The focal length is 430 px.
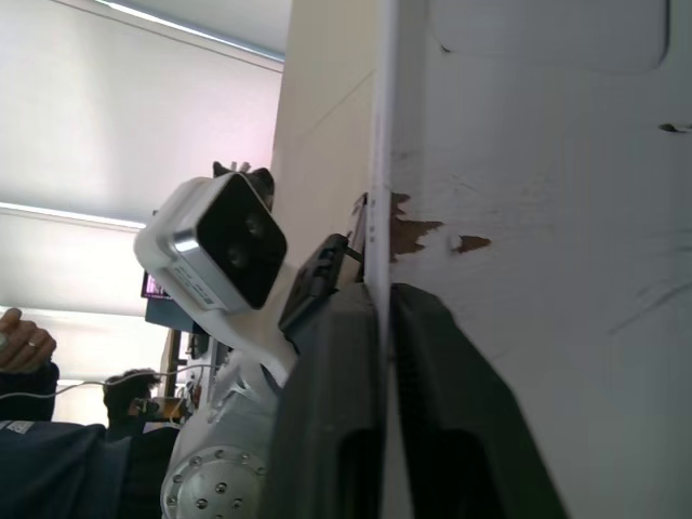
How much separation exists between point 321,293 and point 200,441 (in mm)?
121

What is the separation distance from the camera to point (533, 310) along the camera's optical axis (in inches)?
4.62

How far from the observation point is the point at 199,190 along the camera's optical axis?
156 millimetres

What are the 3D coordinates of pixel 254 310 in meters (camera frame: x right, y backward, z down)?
(-0.032, -0.160, 0.019)

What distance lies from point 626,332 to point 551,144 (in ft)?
0.190

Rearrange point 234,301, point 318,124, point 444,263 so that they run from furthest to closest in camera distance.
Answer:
point 318,124 → point 234,301 → point 444,263

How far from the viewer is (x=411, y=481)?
2.68 inches

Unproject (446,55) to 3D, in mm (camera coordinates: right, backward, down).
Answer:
(30, -121, -58)

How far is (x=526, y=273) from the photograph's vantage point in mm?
118

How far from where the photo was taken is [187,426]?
24.1 centimetres

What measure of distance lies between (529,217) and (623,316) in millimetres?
40

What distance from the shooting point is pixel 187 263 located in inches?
5.70

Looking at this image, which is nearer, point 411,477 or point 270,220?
point 411,477

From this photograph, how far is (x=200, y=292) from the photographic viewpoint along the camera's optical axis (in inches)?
6.04

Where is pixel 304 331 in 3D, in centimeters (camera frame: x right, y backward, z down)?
(-1.3, -15.8, 2.7)

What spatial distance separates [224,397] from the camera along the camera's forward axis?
21.6cm

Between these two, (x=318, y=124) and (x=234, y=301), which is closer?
(x=234, y=301)

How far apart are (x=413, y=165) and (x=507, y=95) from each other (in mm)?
36

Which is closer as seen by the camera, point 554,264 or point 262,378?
point 554,264

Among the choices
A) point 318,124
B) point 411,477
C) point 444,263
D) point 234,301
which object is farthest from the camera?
point 318,124

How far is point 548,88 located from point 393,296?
0.087 meters

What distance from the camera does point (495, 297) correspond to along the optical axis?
4.59 inches

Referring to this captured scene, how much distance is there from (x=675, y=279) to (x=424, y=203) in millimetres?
79
